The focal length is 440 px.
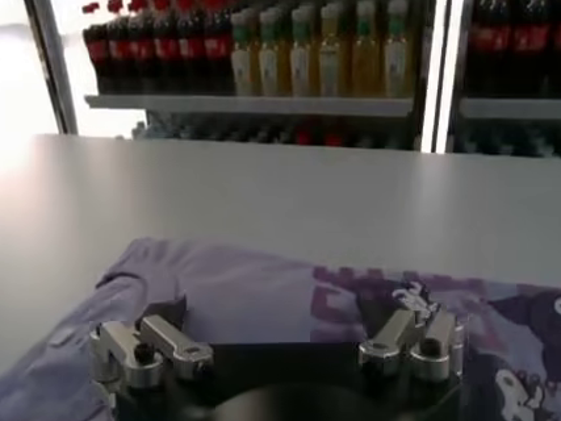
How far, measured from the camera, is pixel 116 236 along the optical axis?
1.263 ft

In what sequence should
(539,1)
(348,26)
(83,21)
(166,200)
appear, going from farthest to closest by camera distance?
(83,21) → (348,26) → (539,1) → (166,200)

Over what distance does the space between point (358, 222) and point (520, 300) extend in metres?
0.14

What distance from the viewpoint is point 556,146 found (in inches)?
41.70

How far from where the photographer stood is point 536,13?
2.839 ft

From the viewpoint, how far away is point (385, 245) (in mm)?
351

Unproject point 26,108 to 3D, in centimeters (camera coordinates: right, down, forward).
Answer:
(-124.7, -50.0, 207.8)

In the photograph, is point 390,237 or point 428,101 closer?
point 390,237

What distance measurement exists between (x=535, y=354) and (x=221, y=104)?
38.33 inches

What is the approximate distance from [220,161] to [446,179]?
254 millimetres

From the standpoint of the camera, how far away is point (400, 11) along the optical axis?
0.93 m

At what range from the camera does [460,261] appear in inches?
12.88

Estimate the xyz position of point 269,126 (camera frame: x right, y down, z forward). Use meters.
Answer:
(-0.033, -0.249, 1.304)

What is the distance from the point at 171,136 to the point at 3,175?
787mm

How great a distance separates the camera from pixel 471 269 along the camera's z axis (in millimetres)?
319

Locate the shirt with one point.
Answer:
[246, 292]

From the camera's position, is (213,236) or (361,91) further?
(361,91)

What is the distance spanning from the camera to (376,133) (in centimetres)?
121.6
